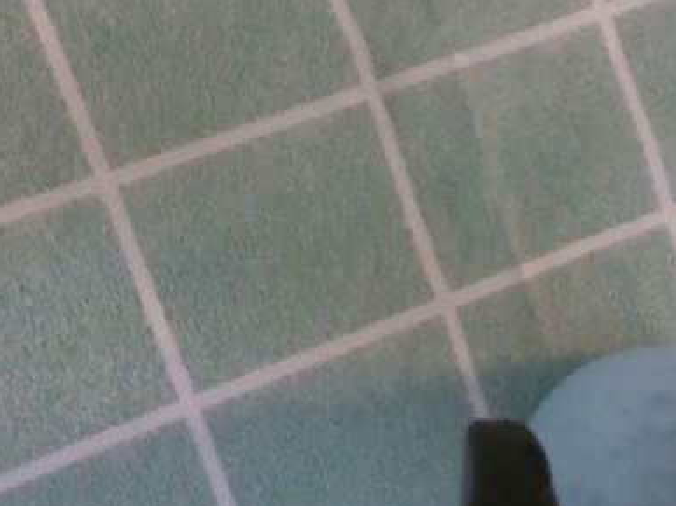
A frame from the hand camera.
**Question:** Need depth of the spot at (270, 95) from the camera. Use a full sentence.
**Answer:** Seen from the camera, the spot at (270, 95) lies at a depth of 188 millimetres.

**Question:** Report the depth value at the spot at (528, 347). Use a full sentence.
**Answer:** The distance from the camera to the spot at (528, 347) comes out to 201 millimetres.

**Question:** Please estimate how far the spot at (585, 365) lies from the spot at (270, 95). Use a full sentence.
**Answer:** The estimated distance from the spot at (270, 95) to the spot at (585, 365) is 78 millimetres.

**Question:** Is the spot at (317, 296) less than 400 millimetres away from where the picture was taken? Write 1 for yes and 0 for no.
**Answer:** 1

**Question:** distance from camera to the spot at (556, 139)? Use a full sentence.
**Answer:** In camera coordinates, the spot at (556, 139) has a depth of 202 millimetres.

**Question:** How far into the scene is the spot at (585, 365), counting from the camera? Use a full sentence.
**Answer:** From the viewpoint of this photo, the spot at (585, 365) is 201 millimetres away.

